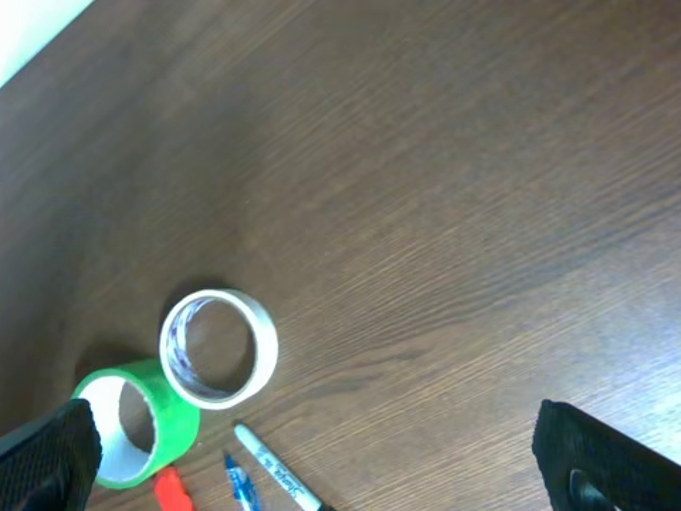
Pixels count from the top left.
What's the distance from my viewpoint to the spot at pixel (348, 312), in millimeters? 345 millimeters
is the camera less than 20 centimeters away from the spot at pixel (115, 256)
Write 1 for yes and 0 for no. 0
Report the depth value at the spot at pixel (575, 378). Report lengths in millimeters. 305 millimeters
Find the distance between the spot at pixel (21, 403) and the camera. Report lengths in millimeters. 420 millimeters
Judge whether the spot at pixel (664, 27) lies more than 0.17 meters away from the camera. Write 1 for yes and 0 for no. 1
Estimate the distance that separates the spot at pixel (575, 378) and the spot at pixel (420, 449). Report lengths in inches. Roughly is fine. 4 inches
